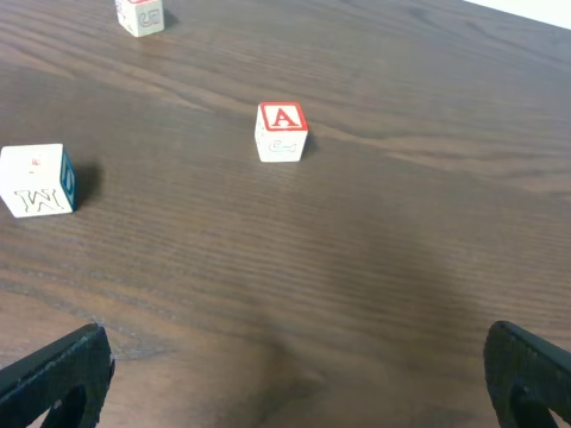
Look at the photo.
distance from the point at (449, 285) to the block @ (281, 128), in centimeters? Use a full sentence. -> As the crow flies, the point at (449, 285) to the block @ (281, 128) is 14.8 centimeters.
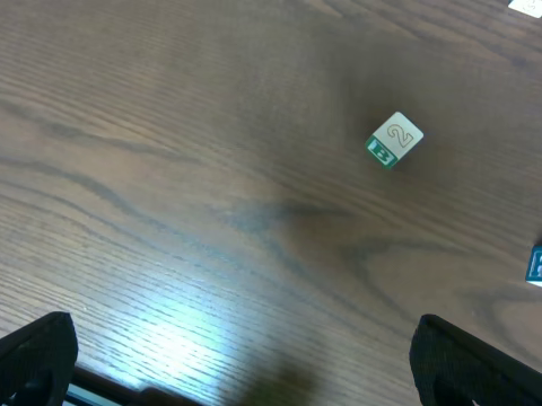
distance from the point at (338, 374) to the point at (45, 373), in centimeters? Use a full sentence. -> As the crow flies, the point at (338, 374) to the point at (45, 373) is 26.5 centimeters.
